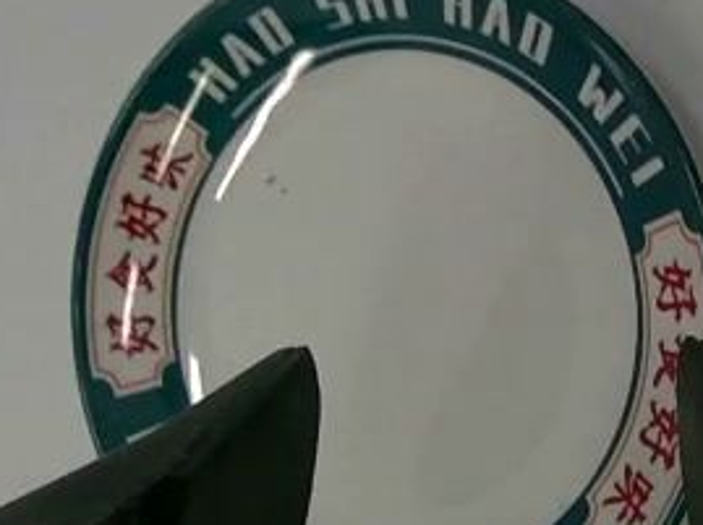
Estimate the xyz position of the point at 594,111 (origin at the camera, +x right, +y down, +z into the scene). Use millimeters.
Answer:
(61, -38, 255)

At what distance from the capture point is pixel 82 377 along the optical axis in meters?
0.33

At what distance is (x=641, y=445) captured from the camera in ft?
0.82

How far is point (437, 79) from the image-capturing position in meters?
0.29

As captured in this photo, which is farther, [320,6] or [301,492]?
[320,6]

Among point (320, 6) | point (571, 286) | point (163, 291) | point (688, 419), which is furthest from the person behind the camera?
point (163, 291)

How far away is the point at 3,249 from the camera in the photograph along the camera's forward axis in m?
0.38

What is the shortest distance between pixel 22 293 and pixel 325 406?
12.5 cm

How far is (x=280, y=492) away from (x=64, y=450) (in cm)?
25.3

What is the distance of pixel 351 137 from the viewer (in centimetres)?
30.2

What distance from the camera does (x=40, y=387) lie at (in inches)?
14.56

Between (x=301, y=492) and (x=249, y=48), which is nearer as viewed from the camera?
(x=301, y=492)

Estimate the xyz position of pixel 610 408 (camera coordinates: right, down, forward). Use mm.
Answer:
(67, 38, 262)

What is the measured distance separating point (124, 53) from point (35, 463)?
5.54 inches

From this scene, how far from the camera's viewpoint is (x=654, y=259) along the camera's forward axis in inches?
9.87

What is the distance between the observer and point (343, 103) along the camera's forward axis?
30.3cm

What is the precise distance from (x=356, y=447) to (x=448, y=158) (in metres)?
0.09

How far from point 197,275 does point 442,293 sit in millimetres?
84

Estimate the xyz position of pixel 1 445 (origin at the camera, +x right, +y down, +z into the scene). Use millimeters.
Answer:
(-117, 62, 379)

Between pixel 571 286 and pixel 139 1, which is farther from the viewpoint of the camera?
pixel 139 1

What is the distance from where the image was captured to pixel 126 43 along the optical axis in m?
0.35

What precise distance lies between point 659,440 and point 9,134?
24.7 centimetres

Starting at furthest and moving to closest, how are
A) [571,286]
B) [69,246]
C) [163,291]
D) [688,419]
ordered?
[69,246] > [163,291] > [571,286] > [688,419]
